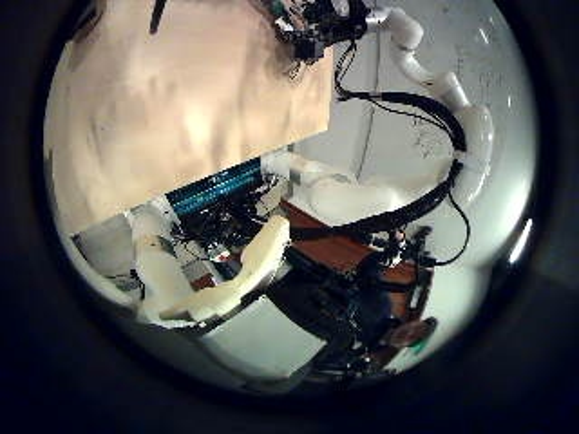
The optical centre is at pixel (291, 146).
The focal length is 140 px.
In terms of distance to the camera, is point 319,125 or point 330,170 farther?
point 319,125

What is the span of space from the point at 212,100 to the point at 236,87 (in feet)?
0.221

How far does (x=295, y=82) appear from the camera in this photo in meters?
0.461

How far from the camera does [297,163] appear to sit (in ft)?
1.413

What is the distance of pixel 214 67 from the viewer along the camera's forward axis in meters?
0.251

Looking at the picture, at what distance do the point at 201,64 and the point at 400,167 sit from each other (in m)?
1.294

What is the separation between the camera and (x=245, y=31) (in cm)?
26.8

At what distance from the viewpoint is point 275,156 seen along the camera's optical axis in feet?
1.588

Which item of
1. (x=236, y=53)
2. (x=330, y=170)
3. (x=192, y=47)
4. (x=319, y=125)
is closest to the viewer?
(x=192, y=47)

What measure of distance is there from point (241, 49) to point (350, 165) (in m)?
1.218

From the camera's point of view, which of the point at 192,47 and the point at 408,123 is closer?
the point at 192,47

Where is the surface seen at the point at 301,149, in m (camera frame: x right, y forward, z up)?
(0.111, 1.565, -0.028)

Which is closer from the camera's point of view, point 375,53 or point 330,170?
point 330,170

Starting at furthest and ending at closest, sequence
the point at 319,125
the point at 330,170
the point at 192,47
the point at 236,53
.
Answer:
the point at 319,125
the point at 330,170
the point at 236,53
the point at 192,47

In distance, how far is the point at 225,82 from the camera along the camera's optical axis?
282mm

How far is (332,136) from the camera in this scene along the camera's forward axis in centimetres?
126.5

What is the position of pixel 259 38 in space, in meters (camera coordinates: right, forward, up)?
(-0.087, 0.305, 0.293)

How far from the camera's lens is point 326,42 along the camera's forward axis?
32.7 centimetres

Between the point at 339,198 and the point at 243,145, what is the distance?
0.283 meters

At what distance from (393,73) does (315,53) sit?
89.4cm

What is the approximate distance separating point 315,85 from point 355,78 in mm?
642

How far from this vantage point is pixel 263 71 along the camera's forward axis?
35.0 centimetres

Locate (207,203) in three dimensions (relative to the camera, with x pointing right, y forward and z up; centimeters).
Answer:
(-26.6, 37.0, -17.9)
